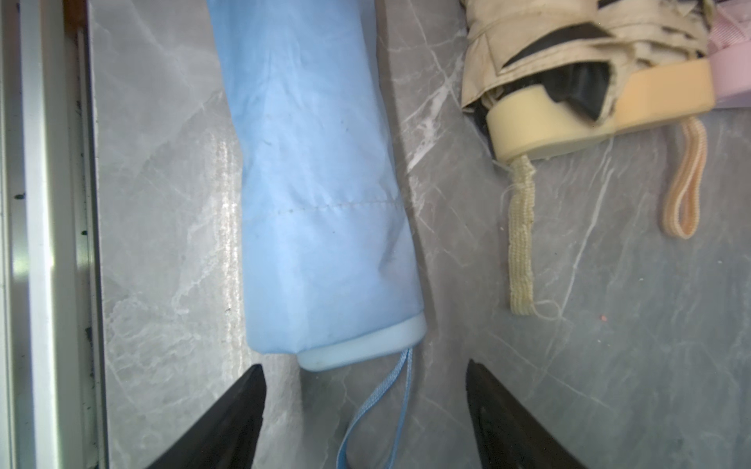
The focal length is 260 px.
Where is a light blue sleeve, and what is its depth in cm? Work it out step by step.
Pixel: (329, 266)
Edge pixels: (242, 177), (393, 160)
Span in pixels = √((393 − 242)² + (177 − 160)²) = 152 px
Actual span ≈ 5.8 cm
Distance = focal length × actual span / span in pixels = 260 × 5.8 / 152 = 9.9 cm
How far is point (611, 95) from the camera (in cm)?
9.8
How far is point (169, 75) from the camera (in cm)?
13.1
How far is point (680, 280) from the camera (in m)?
0.149
